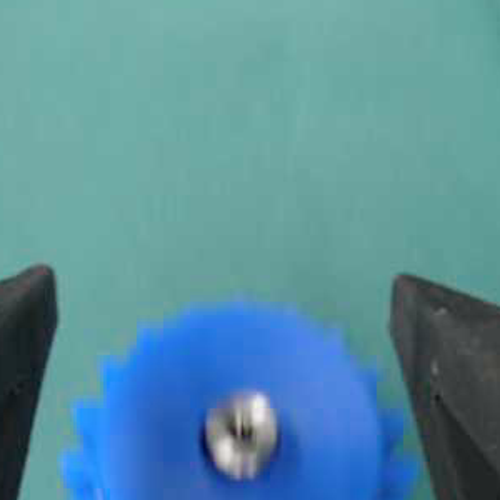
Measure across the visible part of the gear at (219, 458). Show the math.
Actual size ≈ 6.2 cm
Endpoints: (64, 458), (405, 458)
Size in the image = 405 - 64 = 341 px
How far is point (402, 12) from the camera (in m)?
0.28
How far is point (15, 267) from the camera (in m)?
0.24
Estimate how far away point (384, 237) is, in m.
0.25
